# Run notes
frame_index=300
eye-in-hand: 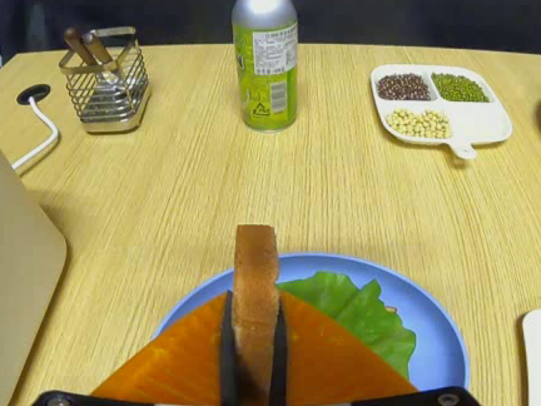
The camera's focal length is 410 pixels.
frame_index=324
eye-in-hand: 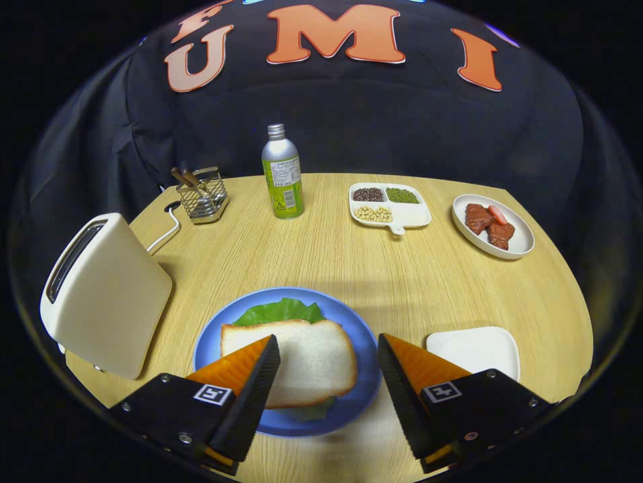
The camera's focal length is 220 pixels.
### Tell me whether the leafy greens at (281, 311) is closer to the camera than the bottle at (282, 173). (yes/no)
Yes

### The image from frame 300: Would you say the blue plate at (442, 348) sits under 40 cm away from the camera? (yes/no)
Yes

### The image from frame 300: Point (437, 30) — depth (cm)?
59.3 cm

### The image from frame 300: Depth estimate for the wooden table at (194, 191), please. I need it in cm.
38.3 cm

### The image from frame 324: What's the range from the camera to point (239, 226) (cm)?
41.5 cm

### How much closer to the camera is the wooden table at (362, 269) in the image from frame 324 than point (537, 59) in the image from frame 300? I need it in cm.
23.9 cm

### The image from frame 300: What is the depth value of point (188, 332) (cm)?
12.2 cm

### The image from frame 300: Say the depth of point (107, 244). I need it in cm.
33.6 cm

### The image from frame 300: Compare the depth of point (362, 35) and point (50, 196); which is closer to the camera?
Point (50, 196)

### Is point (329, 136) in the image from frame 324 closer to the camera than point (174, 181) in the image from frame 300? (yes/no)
No

